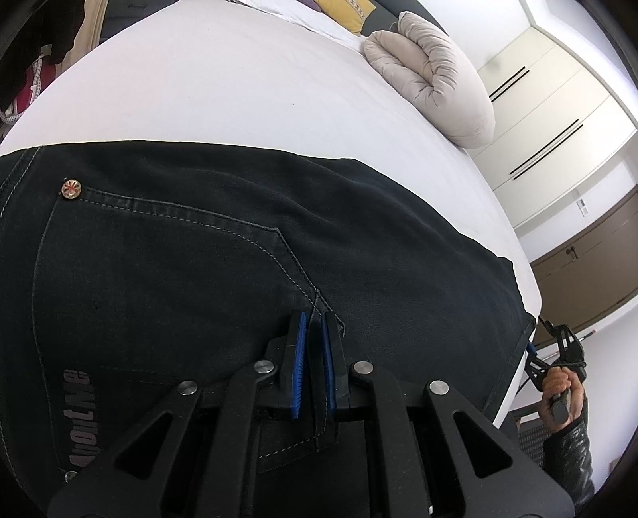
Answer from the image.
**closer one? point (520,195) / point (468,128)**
Closer: point (468,128)

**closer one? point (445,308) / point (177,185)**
Closer: point (177,185)

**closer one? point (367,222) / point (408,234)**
Closer: point (367,222)

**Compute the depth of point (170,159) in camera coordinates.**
Roughly 119 mm.

